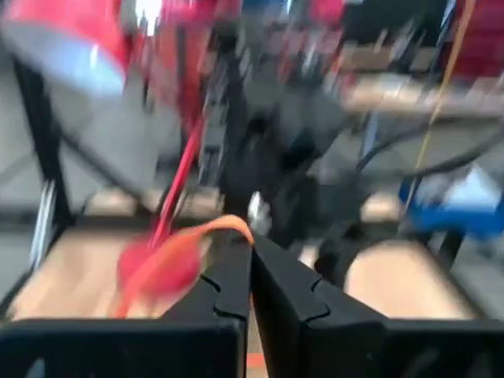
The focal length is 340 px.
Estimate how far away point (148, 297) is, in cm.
54.8
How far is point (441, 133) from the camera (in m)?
3.743
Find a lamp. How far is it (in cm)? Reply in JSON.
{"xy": [64, 36], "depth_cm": 31.0}
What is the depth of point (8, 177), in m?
2.847
